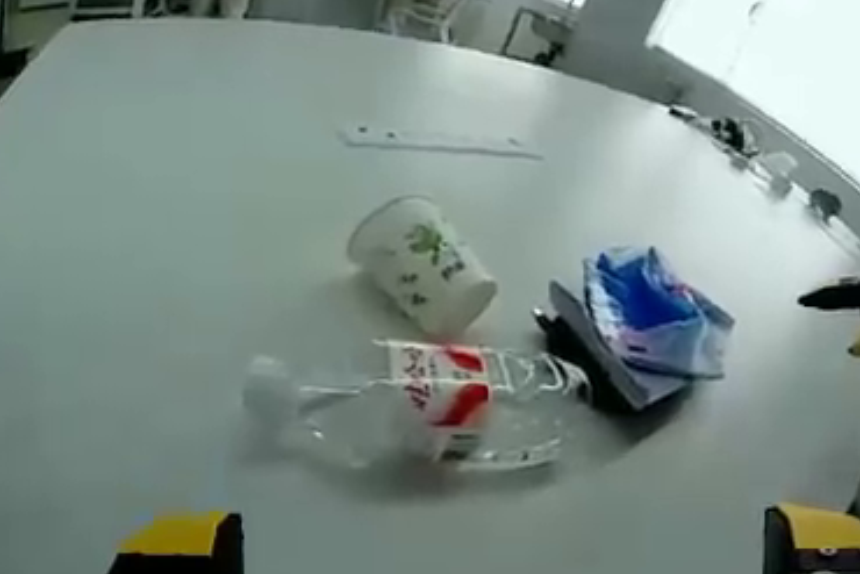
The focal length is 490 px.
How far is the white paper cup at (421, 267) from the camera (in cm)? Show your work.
Physical span ≈ 5.8 cm
Edge pixels: (390, 299), (456, 233)
Span in the image = sqrt((456 - 390)^2 + (299 - 233)^2) = 93 px
Depth = focal length * physical span / span in the image = 490 * 5.8 / 93 = 30.6 cm
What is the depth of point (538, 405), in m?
0.255
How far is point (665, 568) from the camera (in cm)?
24.3
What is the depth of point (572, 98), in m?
1.079
